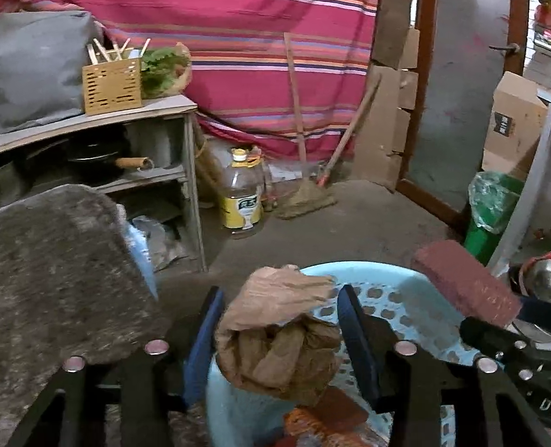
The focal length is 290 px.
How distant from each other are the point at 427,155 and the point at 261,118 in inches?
34.39

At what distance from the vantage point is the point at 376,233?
121.4cm

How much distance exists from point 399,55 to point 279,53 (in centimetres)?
68.0

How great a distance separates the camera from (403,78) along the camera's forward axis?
1.286 meters

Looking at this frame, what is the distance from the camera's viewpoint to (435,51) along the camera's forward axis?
107.6 centimetres

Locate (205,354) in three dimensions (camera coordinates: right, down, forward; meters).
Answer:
(-0.022, 0.041, 0.081)

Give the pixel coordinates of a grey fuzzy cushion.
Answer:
(13, 280)

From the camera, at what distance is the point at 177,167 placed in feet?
2.469

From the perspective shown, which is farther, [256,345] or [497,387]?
[256,345]

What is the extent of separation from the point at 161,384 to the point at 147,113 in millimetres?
671

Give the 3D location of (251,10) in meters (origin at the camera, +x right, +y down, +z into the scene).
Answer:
(-0.098, -0.833, 0.900)

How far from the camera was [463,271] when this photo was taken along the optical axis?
0.542 ft

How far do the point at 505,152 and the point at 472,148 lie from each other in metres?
0.202

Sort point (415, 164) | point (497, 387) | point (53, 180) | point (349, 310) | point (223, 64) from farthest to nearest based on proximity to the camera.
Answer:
point (415, 164)
point (223, 64)
point (53, 180)
point (349, 310)
point (497, 387)

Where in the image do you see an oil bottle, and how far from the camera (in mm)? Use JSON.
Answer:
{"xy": [239, 196], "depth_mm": 1037}

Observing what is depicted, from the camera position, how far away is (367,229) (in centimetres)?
123.0

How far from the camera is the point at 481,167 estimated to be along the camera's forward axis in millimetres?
1067

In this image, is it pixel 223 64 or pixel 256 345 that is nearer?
pixel 256 345

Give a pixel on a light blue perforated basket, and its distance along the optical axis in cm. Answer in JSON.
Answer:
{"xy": [400, 298], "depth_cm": 26.4}

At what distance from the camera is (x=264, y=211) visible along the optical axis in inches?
49.88
